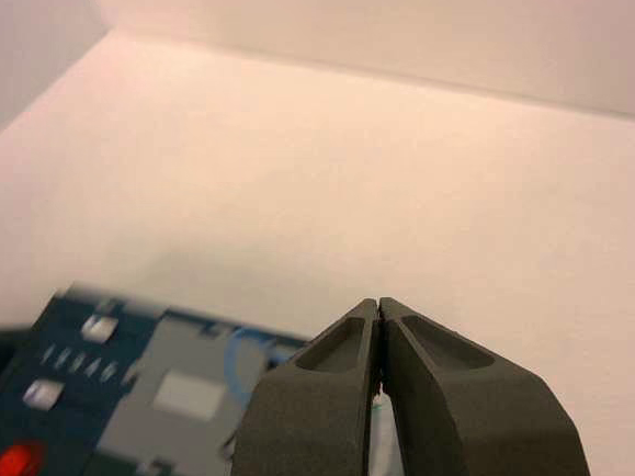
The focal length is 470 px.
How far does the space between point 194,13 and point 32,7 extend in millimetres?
241

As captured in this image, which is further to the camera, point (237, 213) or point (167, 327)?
point (237, 213)

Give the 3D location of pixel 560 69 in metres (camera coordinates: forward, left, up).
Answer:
(0.500, -0.272, 0.188)

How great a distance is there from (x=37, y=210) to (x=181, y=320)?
351 mm

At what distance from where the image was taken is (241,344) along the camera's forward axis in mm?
352

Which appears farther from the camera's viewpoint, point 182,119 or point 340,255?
point 182,119

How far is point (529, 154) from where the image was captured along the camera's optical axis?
1.633 feet

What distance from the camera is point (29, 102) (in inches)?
29.31

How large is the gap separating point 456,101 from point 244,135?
0.889 feet

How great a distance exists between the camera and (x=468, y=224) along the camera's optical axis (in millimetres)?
465

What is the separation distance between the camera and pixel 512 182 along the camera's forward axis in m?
0.482

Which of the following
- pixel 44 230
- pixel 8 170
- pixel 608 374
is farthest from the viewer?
pixel 8 170

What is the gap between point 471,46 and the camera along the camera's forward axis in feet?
1.738

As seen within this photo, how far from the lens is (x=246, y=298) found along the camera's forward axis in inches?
18.54

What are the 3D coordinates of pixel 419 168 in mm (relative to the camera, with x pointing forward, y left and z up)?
(518, -115, 78)

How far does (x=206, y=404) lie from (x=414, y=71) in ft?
1.527

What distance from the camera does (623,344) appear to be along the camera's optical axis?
370 mm

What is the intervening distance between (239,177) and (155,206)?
0.106 meters

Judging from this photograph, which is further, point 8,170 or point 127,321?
point 8,170

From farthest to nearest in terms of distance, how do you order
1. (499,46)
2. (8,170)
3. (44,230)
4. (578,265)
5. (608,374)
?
(8,170) → (44,230) → (499,46) → (578,265) → (608,374)

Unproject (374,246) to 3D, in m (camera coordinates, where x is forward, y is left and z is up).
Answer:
(0.474, -0.059, -0.008)

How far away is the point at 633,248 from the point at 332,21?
0.434m

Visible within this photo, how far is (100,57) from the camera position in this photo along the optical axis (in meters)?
0.779
